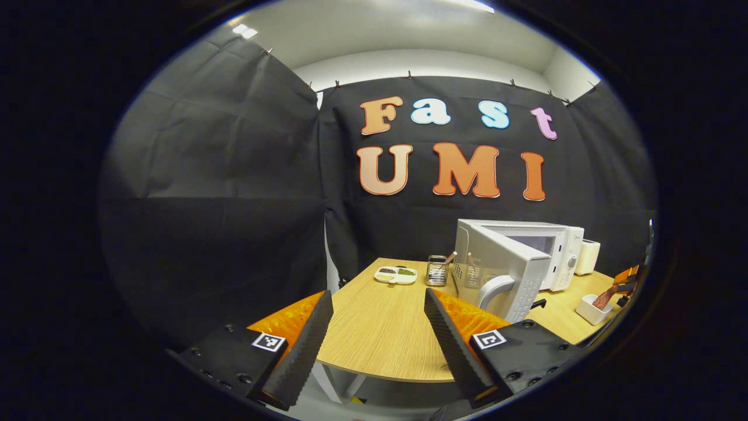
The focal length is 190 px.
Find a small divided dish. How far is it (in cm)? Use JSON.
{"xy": [397, 274], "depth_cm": 69.2}
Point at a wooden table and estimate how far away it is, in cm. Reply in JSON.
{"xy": [374, 333], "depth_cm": 32.8}
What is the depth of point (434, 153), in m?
0.932
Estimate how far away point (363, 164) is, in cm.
108.0
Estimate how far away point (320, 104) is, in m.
1.169
